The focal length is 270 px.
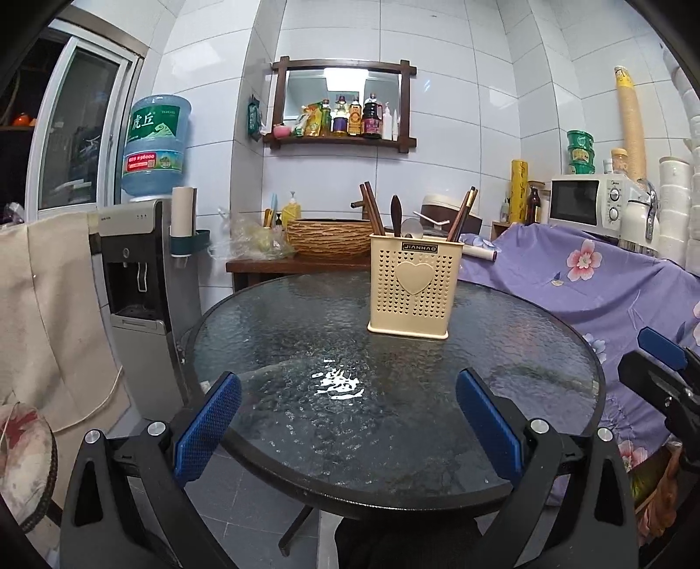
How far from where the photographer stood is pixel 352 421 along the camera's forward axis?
9.53 inches

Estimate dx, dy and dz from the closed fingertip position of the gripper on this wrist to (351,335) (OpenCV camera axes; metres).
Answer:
(0.004, 0.031, 0.295)

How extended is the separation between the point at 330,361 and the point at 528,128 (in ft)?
5.556

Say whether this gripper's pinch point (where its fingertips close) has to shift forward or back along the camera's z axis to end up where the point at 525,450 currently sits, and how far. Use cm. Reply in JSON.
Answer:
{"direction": "back", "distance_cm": 7.3}

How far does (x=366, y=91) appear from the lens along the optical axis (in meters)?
1.140

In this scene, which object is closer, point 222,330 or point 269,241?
point 222,330

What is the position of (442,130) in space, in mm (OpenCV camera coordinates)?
(511, -893, 1205)

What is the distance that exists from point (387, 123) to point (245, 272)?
3.221 ft

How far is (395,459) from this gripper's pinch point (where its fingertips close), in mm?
130

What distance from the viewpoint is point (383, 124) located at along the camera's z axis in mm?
1128

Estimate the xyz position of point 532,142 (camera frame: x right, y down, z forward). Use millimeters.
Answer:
(1052, -868, 1088)

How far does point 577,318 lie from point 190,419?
91.8 cm

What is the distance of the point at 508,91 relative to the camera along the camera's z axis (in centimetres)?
109.0

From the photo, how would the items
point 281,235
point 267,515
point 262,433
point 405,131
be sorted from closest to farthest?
point 262,433, point 267,515, point 281,235, point 405,131

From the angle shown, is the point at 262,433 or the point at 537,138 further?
the point at 537,138

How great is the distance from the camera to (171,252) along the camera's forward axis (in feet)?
2.494

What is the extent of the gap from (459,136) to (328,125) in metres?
0.718

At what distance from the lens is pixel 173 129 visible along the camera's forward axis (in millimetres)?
673

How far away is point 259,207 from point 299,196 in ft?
0.719

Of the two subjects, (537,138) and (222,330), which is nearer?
(222,330)

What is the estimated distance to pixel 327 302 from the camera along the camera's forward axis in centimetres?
58.1

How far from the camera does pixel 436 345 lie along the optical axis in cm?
39.9

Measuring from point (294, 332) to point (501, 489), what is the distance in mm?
364

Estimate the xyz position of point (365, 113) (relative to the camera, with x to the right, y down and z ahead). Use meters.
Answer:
(0.077, -0.883, 1.097)

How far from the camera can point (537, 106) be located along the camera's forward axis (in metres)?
0.943

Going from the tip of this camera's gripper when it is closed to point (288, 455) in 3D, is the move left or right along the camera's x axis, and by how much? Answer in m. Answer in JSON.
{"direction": "left", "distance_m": 0.051}

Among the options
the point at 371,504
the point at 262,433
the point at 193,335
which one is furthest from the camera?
the point at 193,335
